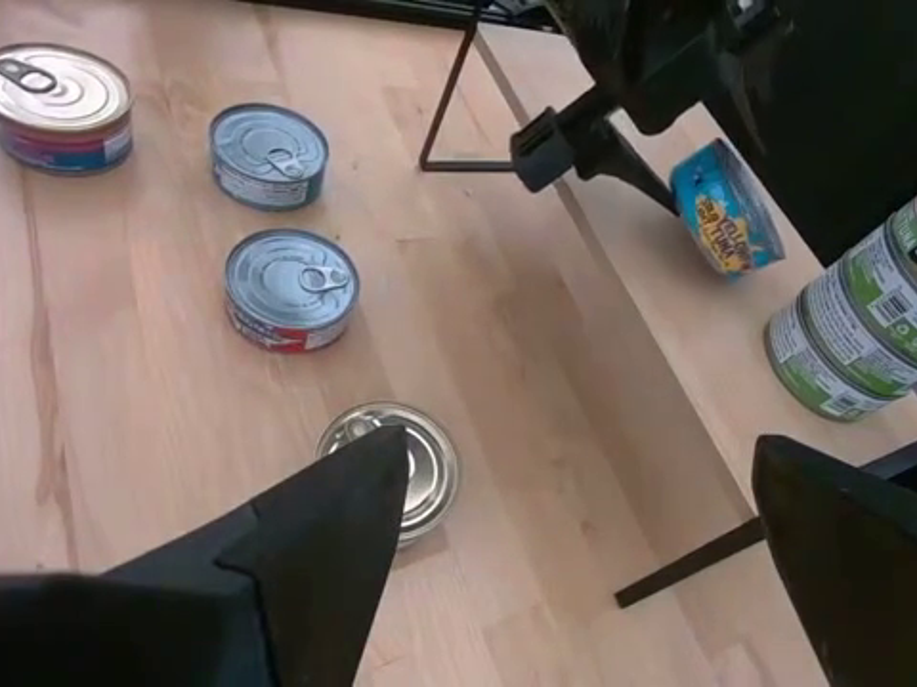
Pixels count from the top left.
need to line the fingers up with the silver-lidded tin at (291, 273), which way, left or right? left
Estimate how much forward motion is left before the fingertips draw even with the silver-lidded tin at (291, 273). ~0.314 m
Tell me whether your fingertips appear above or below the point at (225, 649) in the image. above
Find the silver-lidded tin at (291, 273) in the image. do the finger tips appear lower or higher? lower
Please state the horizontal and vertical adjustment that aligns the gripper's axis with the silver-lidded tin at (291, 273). 0.174 m left, then 0.044 m down
